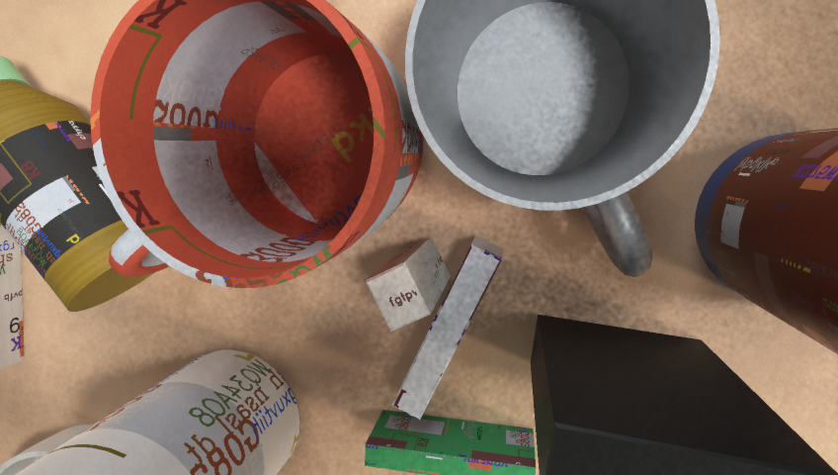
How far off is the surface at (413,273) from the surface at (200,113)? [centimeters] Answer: approx. 10 centimeters
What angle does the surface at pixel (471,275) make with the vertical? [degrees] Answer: approx. 90°
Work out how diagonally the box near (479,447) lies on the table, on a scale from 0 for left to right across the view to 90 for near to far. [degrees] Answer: approx. 2°
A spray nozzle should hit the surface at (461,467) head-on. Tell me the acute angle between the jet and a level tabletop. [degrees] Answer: approx. 90°
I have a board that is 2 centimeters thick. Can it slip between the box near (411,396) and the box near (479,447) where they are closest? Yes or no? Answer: no
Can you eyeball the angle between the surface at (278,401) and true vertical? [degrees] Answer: approx. 0°
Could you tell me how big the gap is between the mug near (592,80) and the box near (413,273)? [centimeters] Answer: approx. 4 centimeters
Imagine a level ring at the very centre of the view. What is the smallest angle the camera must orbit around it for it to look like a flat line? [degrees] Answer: approx. 77°
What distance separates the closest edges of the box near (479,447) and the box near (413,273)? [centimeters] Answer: approx. 6 centimeters
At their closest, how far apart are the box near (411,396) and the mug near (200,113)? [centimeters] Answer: approx. 3 centimeters
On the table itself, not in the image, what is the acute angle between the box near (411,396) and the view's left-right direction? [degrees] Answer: approx. 65°
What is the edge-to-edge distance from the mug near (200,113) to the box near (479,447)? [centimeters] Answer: approx. 8 centimeters
